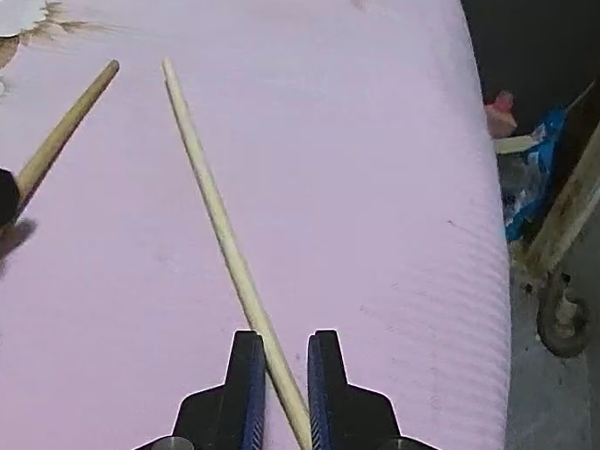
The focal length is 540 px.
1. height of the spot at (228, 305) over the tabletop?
Its height is 0.0 cm.
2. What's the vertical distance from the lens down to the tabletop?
It's 12.7 cm up.
